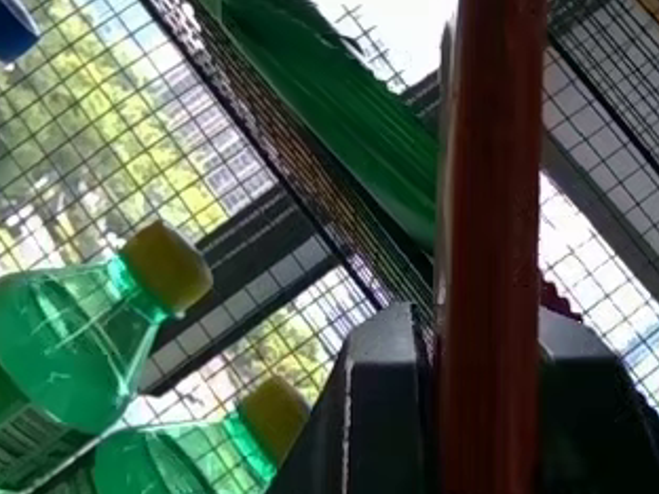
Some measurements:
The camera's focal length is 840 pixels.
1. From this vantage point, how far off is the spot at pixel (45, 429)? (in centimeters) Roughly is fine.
approximately 26 cm
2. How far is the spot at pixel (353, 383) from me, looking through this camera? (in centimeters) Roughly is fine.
approximately 8 cm
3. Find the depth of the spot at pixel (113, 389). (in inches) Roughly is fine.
approximately 11 in
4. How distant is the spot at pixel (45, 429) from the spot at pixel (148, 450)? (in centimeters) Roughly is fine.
approximately 3 cm
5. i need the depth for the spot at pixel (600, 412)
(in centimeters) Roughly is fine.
approximately 7 cm
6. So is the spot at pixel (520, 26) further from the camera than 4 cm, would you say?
yes
